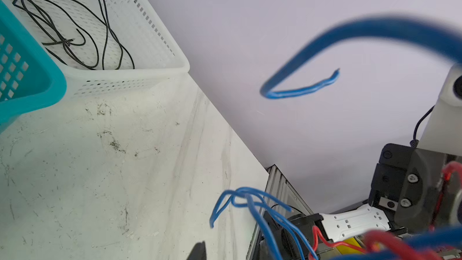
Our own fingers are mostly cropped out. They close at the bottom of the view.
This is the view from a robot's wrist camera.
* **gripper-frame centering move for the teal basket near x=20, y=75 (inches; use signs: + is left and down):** 8.9, -2.1
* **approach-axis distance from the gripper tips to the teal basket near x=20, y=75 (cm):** 15.7
